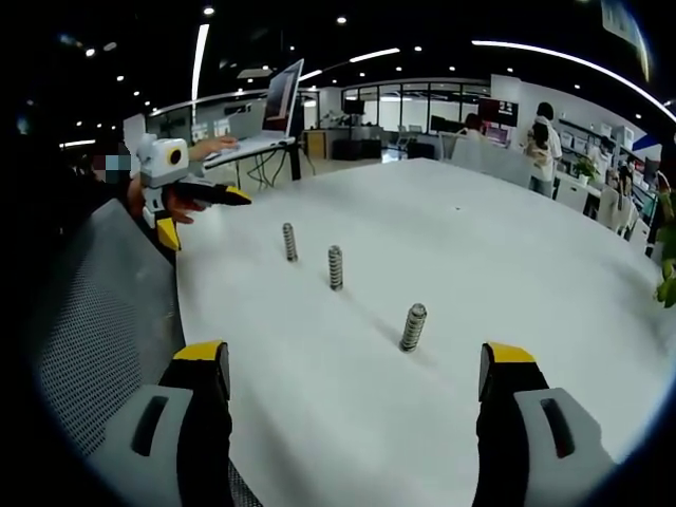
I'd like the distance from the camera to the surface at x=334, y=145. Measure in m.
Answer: 5.097
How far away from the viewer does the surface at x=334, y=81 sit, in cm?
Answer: 496.9
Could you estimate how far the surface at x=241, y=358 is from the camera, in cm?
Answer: 18.9
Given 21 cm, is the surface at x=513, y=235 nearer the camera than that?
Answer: no
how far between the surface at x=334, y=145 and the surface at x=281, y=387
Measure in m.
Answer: 5.641
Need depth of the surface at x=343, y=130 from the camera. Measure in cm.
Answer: 502.2
